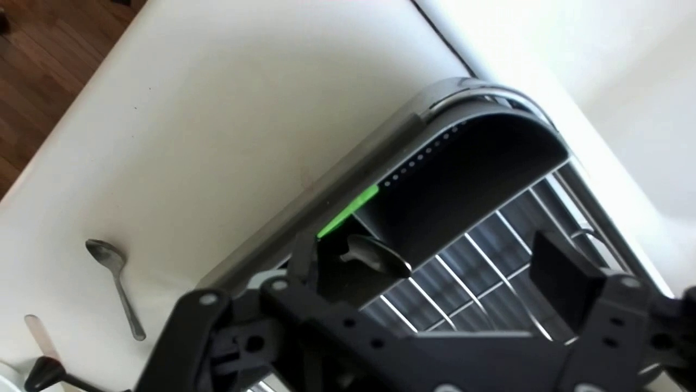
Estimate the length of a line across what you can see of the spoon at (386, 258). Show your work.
True size ~ 4.0 cm
Edges: (348, 246), (411, 267)
Size in pixels = sqrt((411 - 348)**2 + (267 - 246)**2) = 66 px
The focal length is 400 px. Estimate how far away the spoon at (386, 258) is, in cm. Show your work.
Distance from the camera = focal length * true size / size in pixels = 400 * 4.0 / 66 = 24.2 cm
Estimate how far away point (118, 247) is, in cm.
40.1
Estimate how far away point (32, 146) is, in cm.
136.8
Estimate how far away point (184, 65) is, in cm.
33.4
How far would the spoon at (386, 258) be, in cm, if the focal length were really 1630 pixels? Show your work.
Distance from the camera = focal length * true size / size in pixels = 1630 * 4.0 / 66 = 98.8 cm
